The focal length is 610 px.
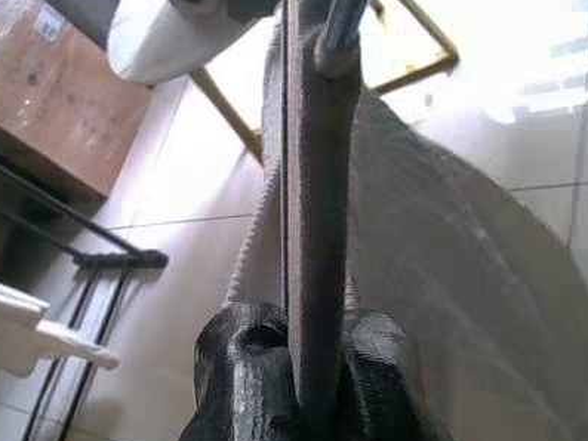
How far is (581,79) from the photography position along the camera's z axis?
1.040 meters

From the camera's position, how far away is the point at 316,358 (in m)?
0.066

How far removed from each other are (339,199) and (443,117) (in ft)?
3.741

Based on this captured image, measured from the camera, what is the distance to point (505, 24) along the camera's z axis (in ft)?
3.899

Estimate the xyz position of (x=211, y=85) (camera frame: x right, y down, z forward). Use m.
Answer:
(-0.146, -0.232, 1.050)

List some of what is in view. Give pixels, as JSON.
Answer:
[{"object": "hanger bar", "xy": [313, 213]}]

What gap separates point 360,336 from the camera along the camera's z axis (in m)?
0.077

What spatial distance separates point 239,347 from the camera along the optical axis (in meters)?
0.074

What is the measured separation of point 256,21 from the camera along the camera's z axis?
2.886 ft

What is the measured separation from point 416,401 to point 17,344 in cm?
124.4

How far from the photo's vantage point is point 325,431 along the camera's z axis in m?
0.067

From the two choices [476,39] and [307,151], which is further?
[476,39]

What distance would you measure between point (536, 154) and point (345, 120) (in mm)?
1029

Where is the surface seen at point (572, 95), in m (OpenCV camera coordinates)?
(0.453, -0.202, 1.034)

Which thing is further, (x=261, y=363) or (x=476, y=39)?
(x=476, y=39)

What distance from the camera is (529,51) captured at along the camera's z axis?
1125 mm
